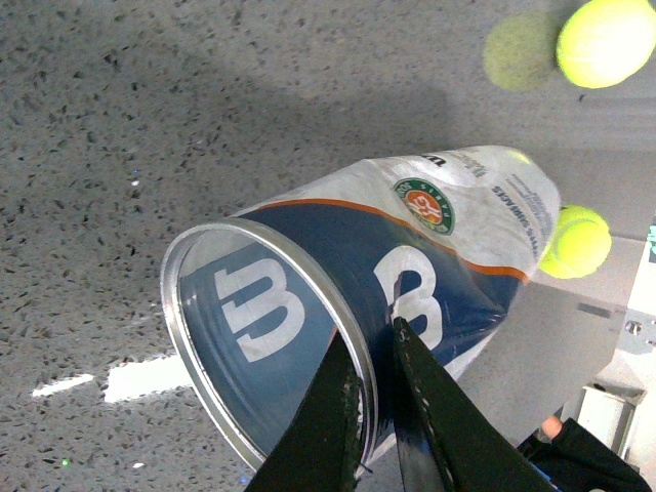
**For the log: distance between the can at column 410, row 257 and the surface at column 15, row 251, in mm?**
116 mm

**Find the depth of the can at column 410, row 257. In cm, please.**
11.5 cm

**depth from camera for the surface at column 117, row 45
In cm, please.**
12.7 cm

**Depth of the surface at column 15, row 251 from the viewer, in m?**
0.120 m

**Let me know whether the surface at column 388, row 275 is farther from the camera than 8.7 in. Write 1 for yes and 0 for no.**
0

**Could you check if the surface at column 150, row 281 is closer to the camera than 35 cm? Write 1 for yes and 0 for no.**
1

